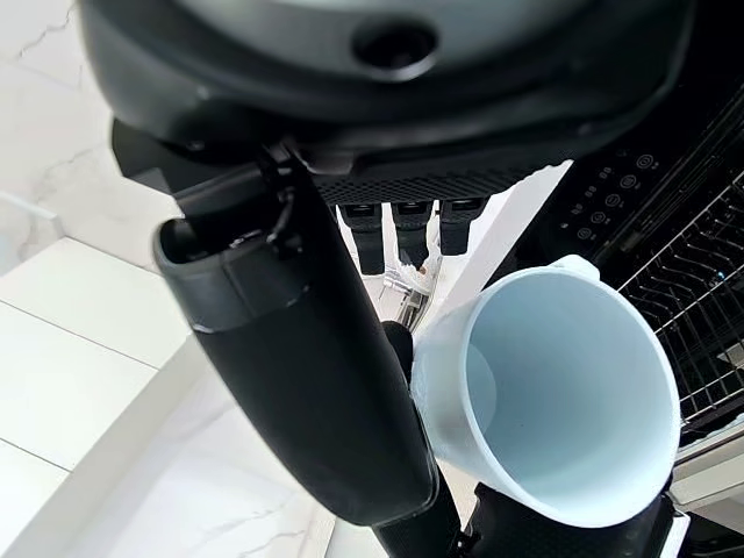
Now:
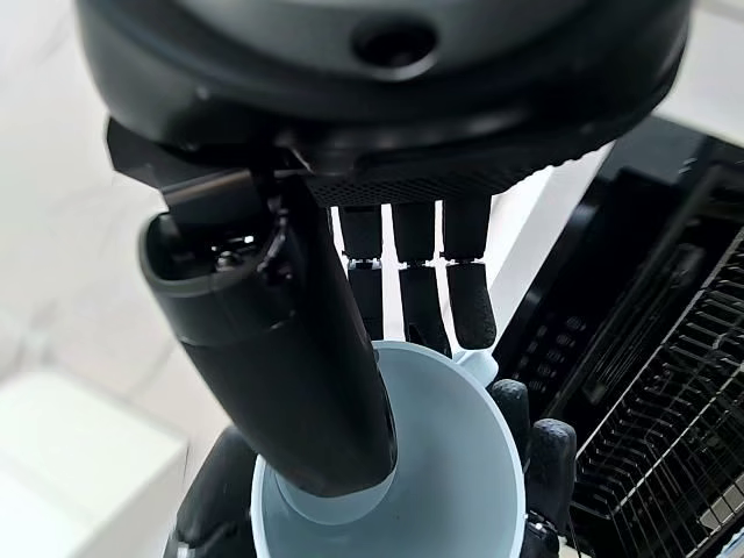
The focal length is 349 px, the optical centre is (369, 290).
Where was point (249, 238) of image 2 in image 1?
moved
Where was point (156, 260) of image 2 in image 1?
on the gripper
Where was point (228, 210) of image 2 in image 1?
on the gripper
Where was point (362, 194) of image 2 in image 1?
on the gripper
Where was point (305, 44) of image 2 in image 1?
on the gripper
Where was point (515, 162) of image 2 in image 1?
on the gripper
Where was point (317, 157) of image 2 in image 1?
on the gripper
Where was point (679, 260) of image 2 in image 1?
out of view
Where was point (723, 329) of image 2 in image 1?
out of view
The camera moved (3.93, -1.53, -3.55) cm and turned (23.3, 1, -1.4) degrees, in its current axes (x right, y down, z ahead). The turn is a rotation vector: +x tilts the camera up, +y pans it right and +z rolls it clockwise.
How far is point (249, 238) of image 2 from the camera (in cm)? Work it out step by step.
Match in image 1: it moved, so can't triangulate
Depth ≈ 6.2 cm
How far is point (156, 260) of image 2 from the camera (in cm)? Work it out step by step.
Match in image 1: it moves with the camera, so can't triangulate
Depth ≈ 6.5 cm
